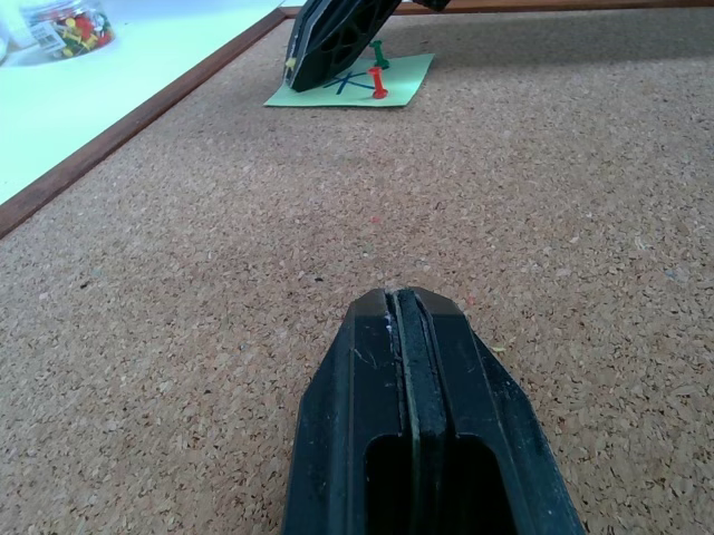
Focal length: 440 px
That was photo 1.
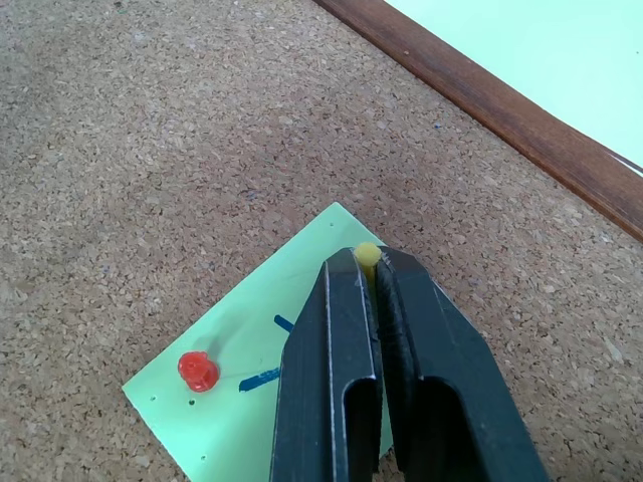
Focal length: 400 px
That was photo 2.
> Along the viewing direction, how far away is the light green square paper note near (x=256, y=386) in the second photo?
9.3 cm
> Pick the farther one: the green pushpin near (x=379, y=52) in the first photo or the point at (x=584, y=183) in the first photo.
The green pushpin near (x=379, y=52) in the first photo
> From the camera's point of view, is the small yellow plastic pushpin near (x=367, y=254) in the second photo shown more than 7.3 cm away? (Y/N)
Y
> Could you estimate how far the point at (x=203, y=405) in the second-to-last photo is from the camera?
10.5 cm
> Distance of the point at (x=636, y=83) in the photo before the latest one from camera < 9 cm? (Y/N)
N
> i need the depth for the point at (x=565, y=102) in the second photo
14.4 cm
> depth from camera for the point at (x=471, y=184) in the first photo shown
14.9 cm
